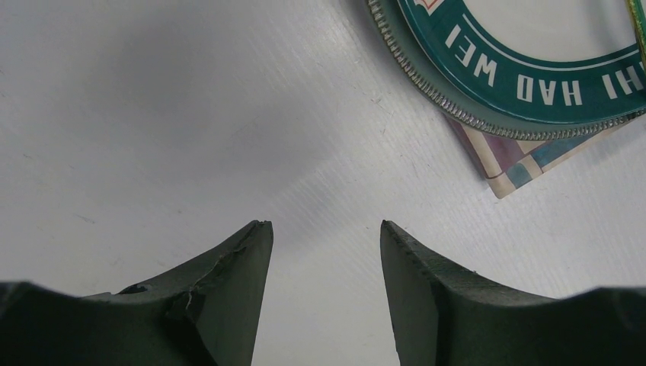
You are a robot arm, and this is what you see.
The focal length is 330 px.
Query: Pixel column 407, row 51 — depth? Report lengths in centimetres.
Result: About 14.1cm.
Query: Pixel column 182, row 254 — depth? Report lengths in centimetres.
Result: About 21.3cm.
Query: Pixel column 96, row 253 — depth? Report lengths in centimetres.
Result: About 20.7cm.
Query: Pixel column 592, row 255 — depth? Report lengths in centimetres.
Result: About 24.9cm.
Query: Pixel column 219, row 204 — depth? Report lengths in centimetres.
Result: About 20.0cm.
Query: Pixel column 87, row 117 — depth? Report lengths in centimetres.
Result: About 16.9cm.
